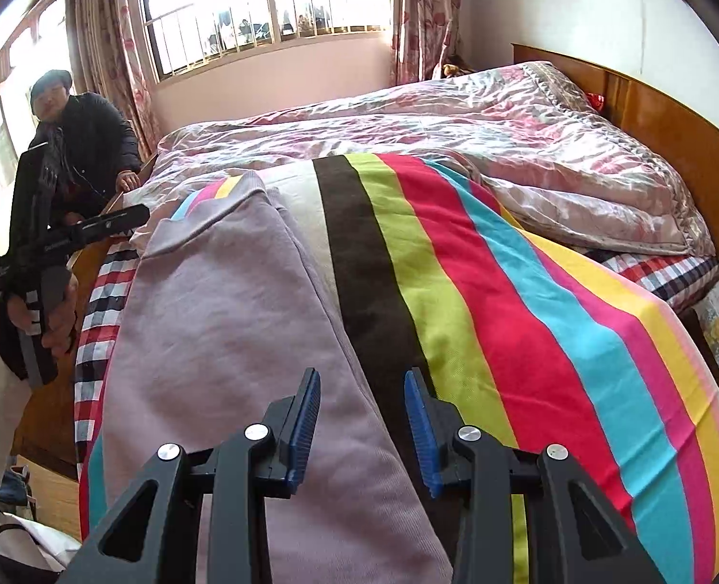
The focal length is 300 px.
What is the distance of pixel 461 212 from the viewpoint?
297mm

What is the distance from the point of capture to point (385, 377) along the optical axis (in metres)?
0.167

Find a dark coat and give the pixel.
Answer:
(75, 136)

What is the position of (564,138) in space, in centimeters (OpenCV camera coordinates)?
(76.2, -58.4, 80.0)

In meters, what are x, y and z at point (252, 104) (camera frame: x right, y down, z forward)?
(-0.665, -1.178, 1.499)

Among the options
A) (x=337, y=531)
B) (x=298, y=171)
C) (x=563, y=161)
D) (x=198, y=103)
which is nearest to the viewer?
(x=337, y=531)

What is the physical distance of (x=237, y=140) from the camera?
94.2 cm

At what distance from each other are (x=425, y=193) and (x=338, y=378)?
9.13 inches

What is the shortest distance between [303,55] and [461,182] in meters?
1.751

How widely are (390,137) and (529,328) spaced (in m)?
0.810

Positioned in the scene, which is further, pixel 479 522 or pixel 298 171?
pixel 298 171

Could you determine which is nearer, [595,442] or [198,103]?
[595,442]

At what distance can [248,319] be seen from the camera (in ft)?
0.585

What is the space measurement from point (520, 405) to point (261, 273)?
7.42 inches

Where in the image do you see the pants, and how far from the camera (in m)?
(225, 323), 0.179 m

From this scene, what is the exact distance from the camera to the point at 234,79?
136.9 centimetres

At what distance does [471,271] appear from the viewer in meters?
0.235

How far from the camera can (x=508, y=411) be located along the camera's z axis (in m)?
0.149

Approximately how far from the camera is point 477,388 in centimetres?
15.6
